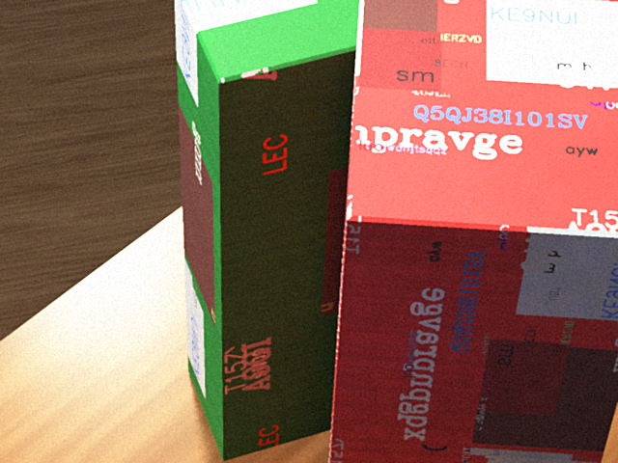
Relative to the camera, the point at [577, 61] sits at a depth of 44.6 centimetres.
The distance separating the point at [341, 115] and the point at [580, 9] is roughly 7.8 centimetres.
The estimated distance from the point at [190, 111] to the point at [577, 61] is 12.1 centimetres.
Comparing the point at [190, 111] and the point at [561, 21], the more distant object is the point at [190, 111].
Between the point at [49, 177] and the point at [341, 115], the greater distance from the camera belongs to the point at [49, 177].
